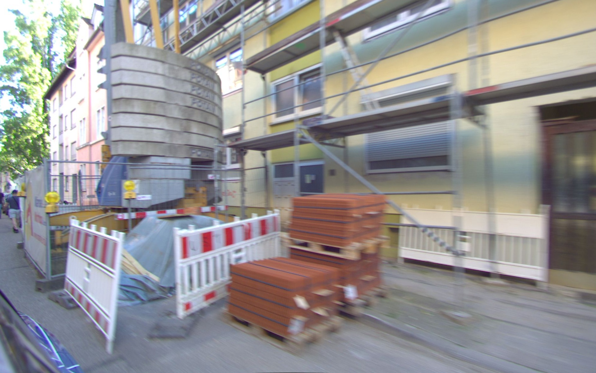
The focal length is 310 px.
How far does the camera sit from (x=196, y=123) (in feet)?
23.4

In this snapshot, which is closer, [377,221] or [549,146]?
[377,221]

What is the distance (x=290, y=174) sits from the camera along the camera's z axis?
898 cm

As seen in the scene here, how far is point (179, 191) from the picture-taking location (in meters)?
6.72

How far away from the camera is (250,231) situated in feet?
26.4

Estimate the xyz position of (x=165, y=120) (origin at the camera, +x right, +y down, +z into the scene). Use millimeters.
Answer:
(-2724, -1341, 6602)

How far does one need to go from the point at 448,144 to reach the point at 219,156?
5.26 m

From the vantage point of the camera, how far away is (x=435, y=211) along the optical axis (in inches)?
215

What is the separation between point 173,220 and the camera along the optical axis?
5.18 m

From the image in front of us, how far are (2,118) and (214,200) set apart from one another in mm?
48465

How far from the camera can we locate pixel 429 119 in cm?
525

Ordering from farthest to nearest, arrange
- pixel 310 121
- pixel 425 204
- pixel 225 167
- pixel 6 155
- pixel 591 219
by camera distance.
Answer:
pixel 6 155 → pixel 225 167 → pixel 310 121 → pixel 425 204 → pixel 591 219

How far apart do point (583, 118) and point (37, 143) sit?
2062 inches

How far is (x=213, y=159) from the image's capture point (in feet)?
25.0

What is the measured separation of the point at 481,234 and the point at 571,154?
5.28 ft

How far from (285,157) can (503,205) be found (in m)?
5.09

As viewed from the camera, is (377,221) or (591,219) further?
(591,219)

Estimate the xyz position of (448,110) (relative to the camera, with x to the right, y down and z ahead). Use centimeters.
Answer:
(223, -105, 445)

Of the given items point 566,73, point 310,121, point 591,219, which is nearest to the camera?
point 566,73

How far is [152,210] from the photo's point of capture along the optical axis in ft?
21.3

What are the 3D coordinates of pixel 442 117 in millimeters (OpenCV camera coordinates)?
(2447, -1082, 5087)

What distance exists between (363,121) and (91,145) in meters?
23.2

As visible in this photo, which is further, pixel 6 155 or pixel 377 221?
pixel 6 155
